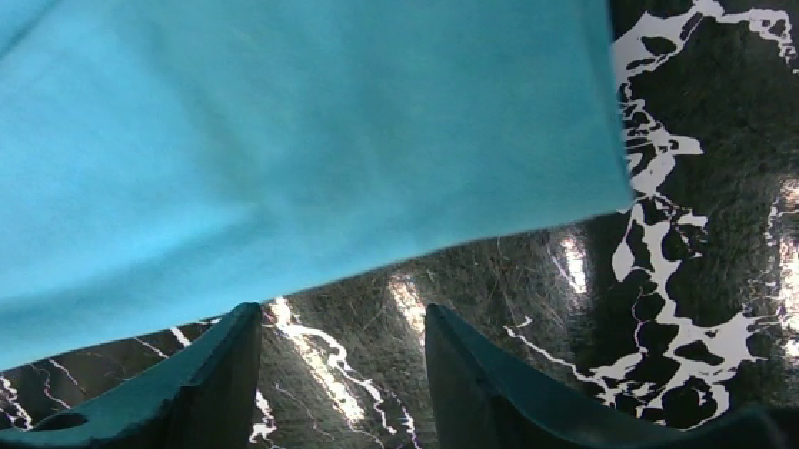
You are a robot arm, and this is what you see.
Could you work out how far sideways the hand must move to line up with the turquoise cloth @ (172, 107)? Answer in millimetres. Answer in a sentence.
Compared with the fingertips, the turquoise cloth @ (172, 107) sits off to the side by 48 mm left.
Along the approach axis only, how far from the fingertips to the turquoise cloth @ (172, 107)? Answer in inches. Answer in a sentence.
In the gripper's forward direction, the gap from the tips to the turquoise cloth @ (172, 107) measures 2.0 in.
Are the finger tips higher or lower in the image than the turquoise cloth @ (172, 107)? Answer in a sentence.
The finger tips are lower in the image.
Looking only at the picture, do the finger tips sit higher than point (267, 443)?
Yes.
